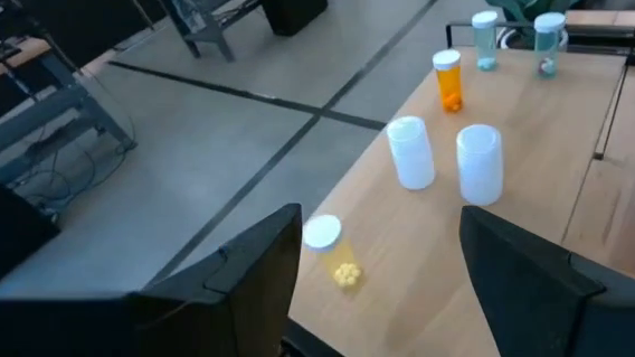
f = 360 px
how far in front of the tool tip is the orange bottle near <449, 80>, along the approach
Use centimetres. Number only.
27.8
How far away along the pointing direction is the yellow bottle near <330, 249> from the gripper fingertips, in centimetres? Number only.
10.9
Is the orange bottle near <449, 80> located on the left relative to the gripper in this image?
No
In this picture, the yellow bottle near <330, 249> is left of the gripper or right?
left
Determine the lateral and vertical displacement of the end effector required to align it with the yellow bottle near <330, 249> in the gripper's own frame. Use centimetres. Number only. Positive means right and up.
(-2.7, -8.2)
